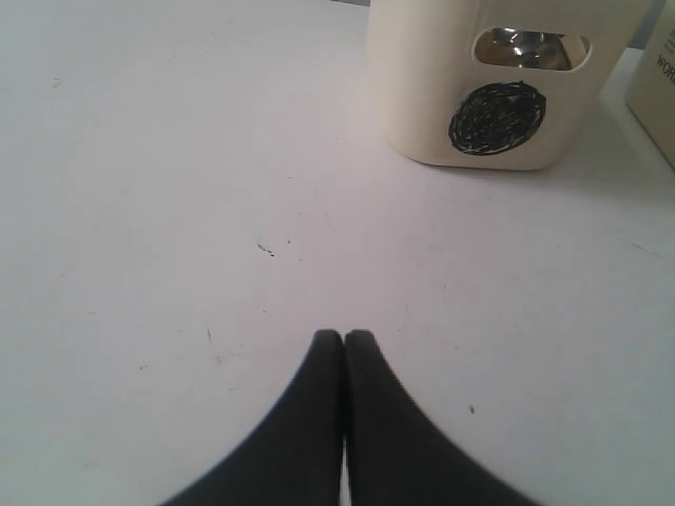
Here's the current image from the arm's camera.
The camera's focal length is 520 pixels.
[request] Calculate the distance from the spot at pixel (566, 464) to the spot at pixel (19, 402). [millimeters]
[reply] about 250 mm
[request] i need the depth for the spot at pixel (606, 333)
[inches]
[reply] about 12 in
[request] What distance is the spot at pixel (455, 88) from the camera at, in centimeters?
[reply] about 36 cm
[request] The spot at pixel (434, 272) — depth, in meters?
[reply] about 0.33 m
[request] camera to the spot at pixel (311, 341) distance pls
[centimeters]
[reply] about 28 cm
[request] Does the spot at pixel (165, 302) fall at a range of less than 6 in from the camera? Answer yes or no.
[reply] no
